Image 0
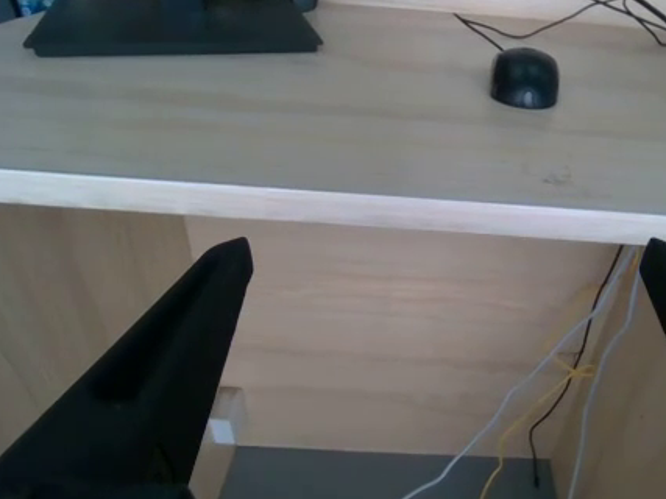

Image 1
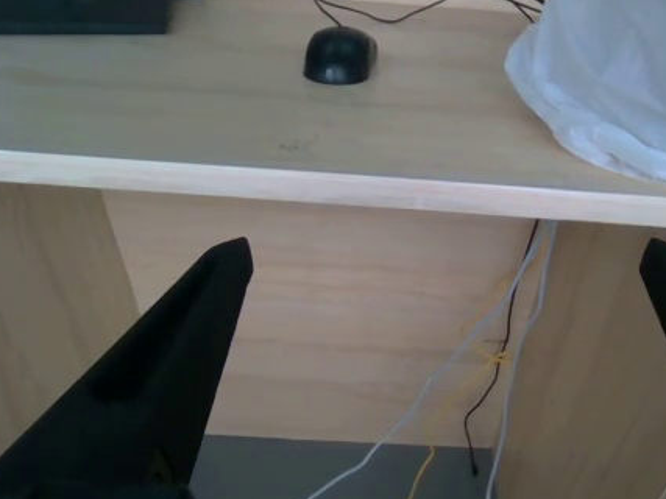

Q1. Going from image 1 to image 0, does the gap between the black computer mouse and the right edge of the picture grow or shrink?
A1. shrink

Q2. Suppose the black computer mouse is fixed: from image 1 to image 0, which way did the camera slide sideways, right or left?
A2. left

